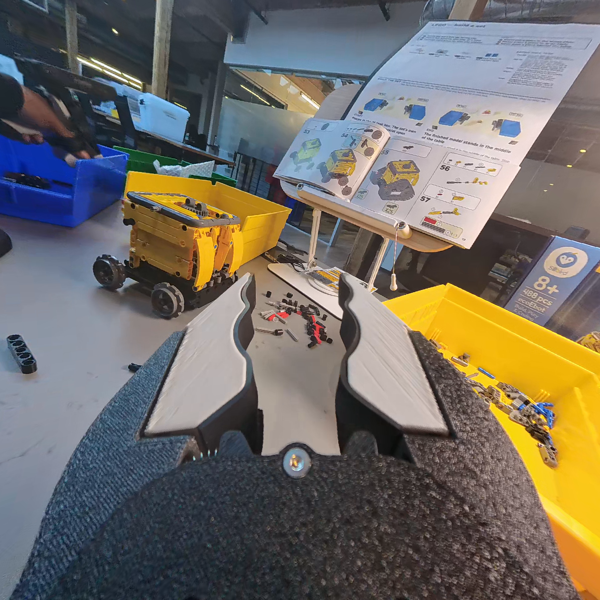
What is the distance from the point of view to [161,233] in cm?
26.1

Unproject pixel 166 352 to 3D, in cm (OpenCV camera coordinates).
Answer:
(-4.4, 1.7, 8.3)

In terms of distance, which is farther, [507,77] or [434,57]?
[434,57]

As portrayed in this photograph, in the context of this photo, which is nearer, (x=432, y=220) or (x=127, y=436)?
(x=127, y=436)

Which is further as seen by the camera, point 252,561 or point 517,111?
point 517,111

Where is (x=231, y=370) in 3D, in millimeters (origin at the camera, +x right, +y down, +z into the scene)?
(-21, 21, 76)

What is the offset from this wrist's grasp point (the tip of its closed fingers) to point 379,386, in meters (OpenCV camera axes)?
(0.023, 0.039, -0.081)

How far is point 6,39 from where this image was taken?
4.097 metres

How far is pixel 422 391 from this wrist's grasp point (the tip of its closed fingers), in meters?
0.098

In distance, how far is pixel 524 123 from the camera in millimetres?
340

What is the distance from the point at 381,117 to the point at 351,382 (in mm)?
499

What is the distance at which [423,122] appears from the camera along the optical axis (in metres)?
0.394

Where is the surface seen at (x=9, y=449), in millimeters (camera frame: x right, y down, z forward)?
(-161, 82, 139)

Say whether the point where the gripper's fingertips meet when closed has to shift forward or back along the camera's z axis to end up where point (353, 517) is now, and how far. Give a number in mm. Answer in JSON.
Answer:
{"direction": "back", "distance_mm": 108}

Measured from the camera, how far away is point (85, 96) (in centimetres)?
45.1

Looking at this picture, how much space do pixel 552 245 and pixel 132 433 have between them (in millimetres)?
547

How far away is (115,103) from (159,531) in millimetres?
3942

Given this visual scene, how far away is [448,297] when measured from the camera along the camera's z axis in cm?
42.5

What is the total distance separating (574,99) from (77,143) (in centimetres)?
429.6

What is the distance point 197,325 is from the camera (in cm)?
9.4

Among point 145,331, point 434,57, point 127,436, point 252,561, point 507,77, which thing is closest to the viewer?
point 252,561

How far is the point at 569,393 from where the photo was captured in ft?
1.103

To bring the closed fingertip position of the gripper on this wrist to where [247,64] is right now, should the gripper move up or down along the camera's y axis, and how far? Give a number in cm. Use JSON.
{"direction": "up", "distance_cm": 453.7}

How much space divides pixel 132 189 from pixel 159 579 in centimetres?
50.9

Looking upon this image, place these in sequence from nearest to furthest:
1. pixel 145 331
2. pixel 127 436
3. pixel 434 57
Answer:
pixel 127 436 < pixel 145 331 < pixel 434 57

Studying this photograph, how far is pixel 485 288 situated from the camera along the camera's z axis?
75.01 inches

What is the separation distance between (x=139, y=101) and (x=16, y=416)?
4882 mm
